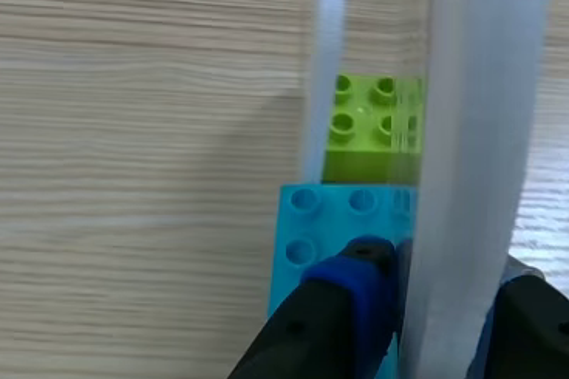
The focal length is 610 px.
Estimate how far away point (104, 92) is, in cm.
22.1
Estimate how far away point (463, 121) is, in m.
0.078
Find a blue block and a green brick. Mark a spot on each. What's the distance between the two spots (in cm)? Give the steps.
Blue block: at (320, 215), depth ~ 21.0 cm
Green brick: at (379, 112), depth ~ 19.9 cm
Offset across the image ~ 3.9 cm
Depth offset = 21.0 - 19.9 = 1.1 cm
Distance = sqrt(offset across the image**2 + depth offset**2) = sqrt(3.9**2 + 1.1**2) = 4.1 cm
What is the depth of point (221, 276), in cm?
19.4
